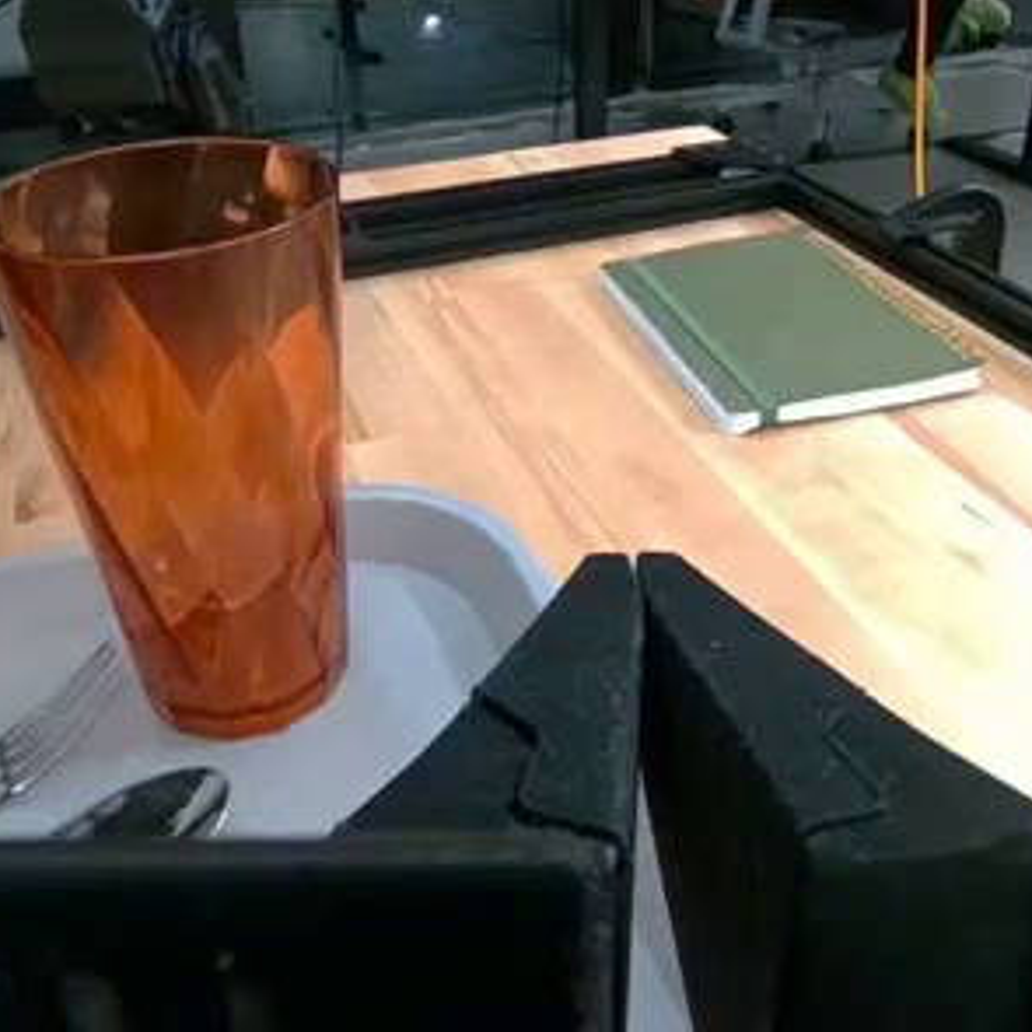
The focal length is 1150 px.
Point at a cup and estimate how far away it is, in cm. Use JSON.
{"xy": [183, 477], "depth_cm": 28.1}
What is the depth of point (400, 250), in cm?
64.5
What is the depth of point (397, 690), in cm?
35.1
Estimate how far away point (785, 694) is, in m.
0.076
